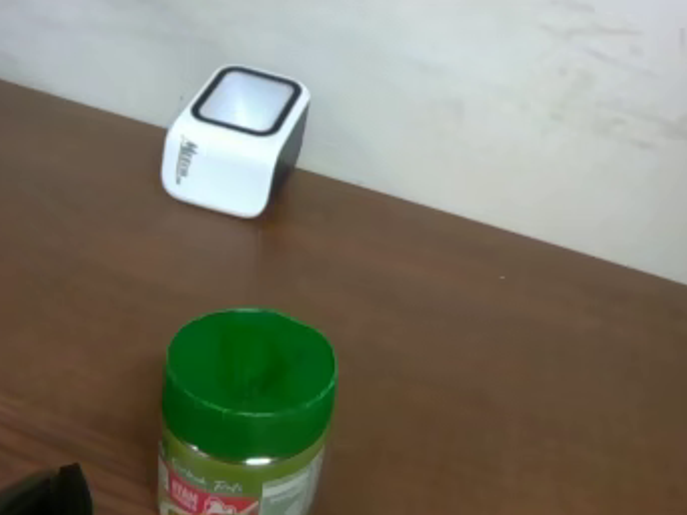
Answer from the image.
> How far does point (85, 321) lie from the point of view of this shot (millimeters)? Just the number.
391
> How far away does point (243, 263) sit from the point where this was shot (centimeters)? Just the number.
48.1
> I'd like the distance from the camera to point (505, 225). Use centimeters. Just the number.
62.4
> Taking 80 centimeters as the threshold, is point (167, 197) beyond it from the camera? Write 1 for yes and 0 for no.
0
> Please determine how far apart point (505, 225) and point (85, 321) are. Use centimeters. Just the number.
39.3
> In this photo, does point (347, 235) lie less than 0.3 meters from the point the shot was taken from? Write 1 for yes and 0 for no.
0
